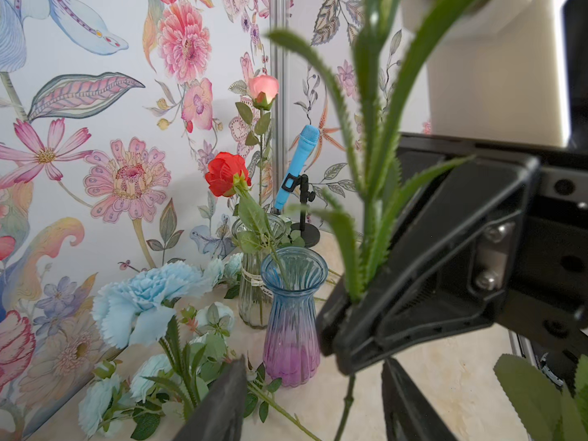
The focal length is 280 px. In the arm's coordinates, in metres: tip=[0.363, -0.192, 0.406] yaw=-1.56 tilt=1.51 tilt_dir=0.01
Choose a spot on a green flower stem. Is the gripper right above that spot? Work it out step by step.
Green flower stem: at (258, 392)
Spot straight below the gripper: (315, 375)
Gap right in the image: about -0.080 m
Gap up in the image: about 0.202 m (measured in the arm's xy plane; from this camera angle, the point appears below the landing spot)
Image right, in the arm's axes = (cos(yaw), sin(yaw)) = (cos(-1.56), sin(-1.56)) = (0.011, -1.000)
Image up, in the arm's axes = (-sin(yaw), cos(yaw)) = (1.000, 0.011)
Move = gap right * image right + gap up * image up = -0.080 * (0.011, -1.000) + 0.202 * (1.000, 0.011) = (0.201, 0.082) m
New position = tip + move = (0.363, -0.192) + (0.201, 0.082) = (0.564, -0.110) m
Distance to move = sqrt(0.201^2 + 0.082^2) = 0.217 m
Lined up (within 0.02 m)? 0.217 >= 0.02, so no
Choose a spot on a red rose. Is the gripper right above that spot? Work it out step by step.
Red rose: at (227, 165)
Spot straight below the gripper: (315, 375)
Gap right in the image: about -0.141 m
Gap up in the image: about 0.376 m
Image right, in the arm's axes = (cos(yaw), sin(yaw)) = (cos(-1.56), sin(-1.56)) = (0.011, -1.000)
Image up, in the arm's axes = (-sin(yaw), cos(yaw)) = (1.000, 0.011)
Move = gap right * image right + gap up * image up = -0.141 * (0.011, -1.000) + 0.376 * (1.000, 0.011) = (0.374, 0.145) m
New position = tip + move = (0.363, -0.192) + (0.374, 0.145) = (0.737, -0.047) m
Distance to move = sqrt(0.374^2 + 0.145^2) = 0.401 m
Lined up (within 0.02 m)? 0.401 >= 0.02, so no
